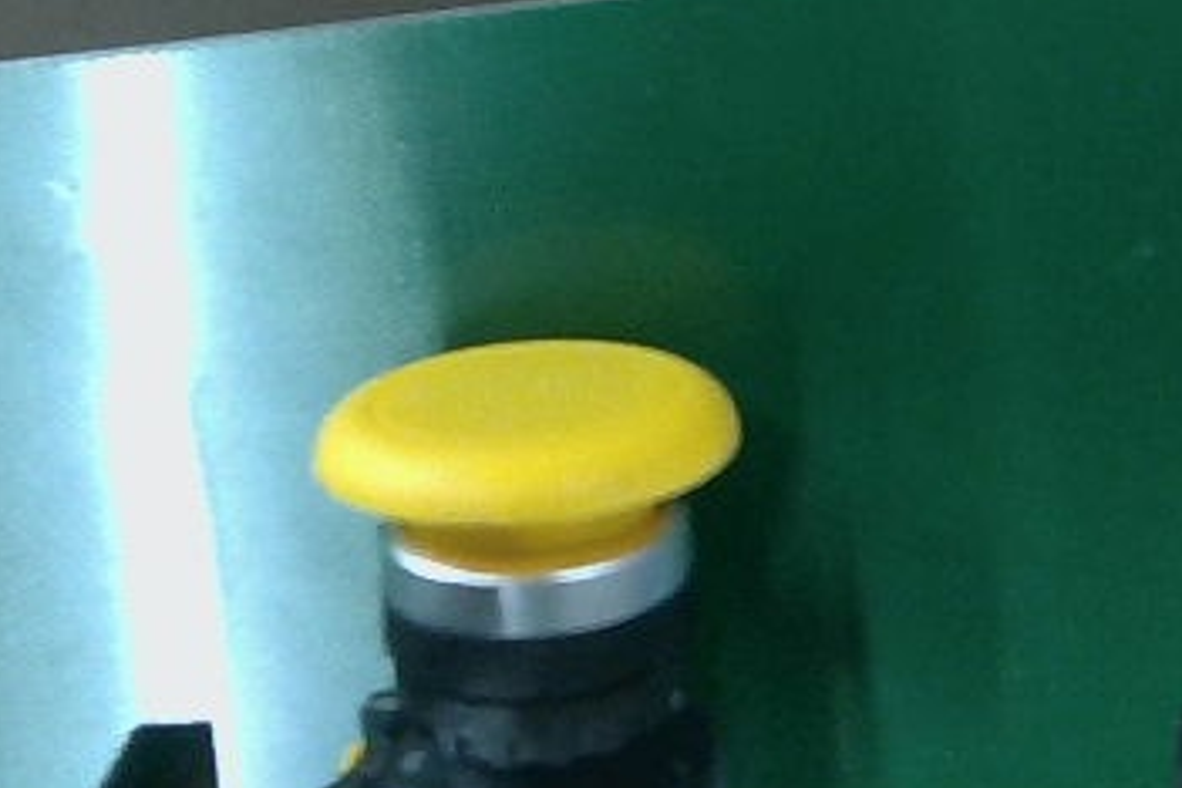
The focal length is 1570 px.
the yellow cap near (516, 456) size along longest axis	40 mm
